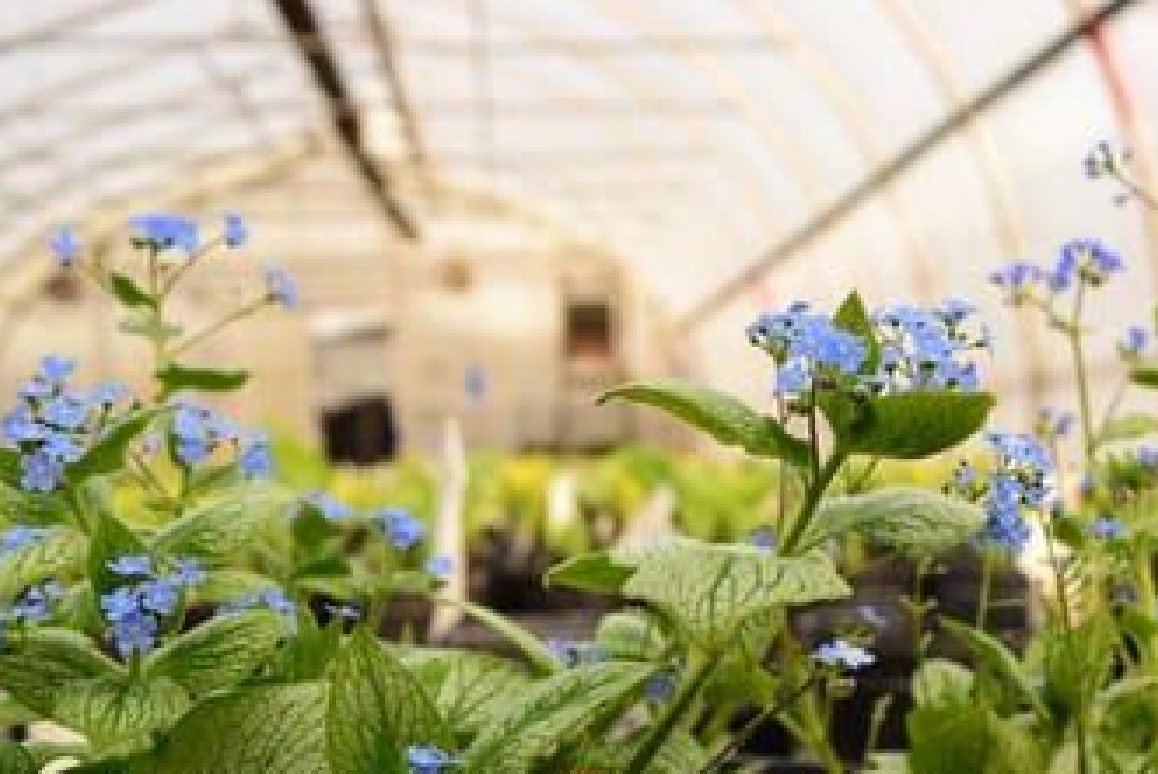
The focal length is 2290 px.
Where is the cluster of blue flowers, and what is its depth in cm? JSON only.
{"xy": [54, 422], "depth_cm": 66.7}
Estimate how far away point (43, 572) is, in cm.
67.8
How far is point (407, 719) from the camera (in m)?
0.643
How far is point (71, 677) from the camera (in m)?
0.651
